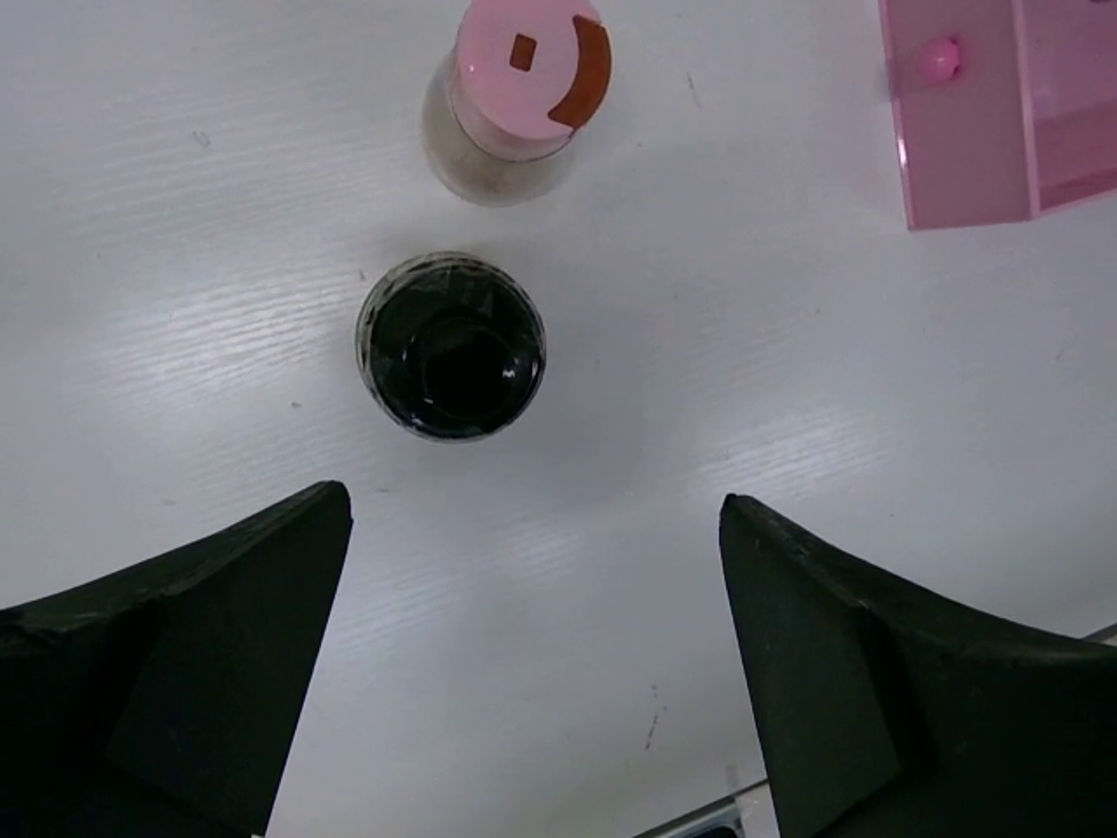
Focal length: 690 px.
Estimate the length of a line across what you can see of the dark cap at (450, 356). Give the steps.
Actual span ≈ 5.8 cm
Endpoints: (450, 252), (450, 440)
Span in pixels = 440 - 252 = 188 px
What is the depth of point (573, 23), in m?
0.200
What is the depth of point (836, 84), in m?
0.329
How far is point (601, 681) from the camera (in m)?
0.366
